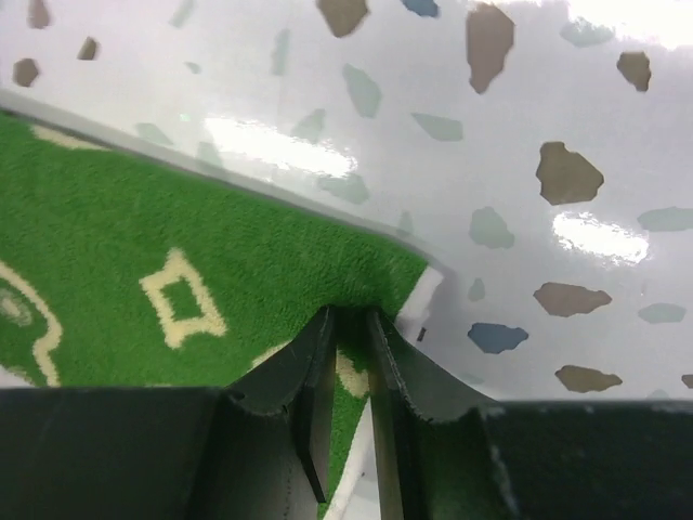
- Please estimate how far the green towel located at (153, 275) lies ahead of the gripper tips along its pointing axis. Reply in plain English.
- 2 cm along the approach axis.
- Whether the green towel is to the gripper's right. Yes or no?
- no
